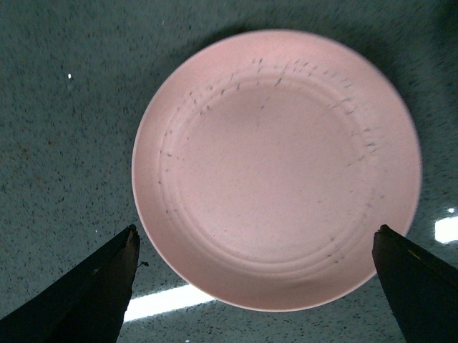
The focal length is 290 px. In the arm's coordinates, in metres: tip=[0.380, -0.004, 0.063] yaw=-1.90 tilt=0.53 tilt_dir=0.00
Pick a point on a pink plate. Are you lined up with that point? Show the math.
Pink plate: at (277, 151)
Spot straight below the gripper: (268, 197)
Offset right in the picture ≈ 0.007 m
Offset up in the picture ≈ 0.039 m
Picture right, in the arm's axes = (cos(yaw), sin(yaw)) = (cos(-1.90), sin(-1.90)) = (-0.323, -0.946)
Picture up, in the arm's axes = (-sin(yaw), cos(yaw)) = (0.946, -0.323)
Move = offset right × picture right + offset up × picture up = 0.007 × (-0.323, -0.946) + 0.039 × (0.946, -0.323) = (0.035, -0.019) m
New position = tip + move = (0.380, -0.004) + (0.035, -0.019) = (0.415, -0.023) m
Length of the move = √(0.035² + (-0.019)²) = 0.040 m
Lined up (within 0.02 m)? 0.040 ≥ 0.02, so no
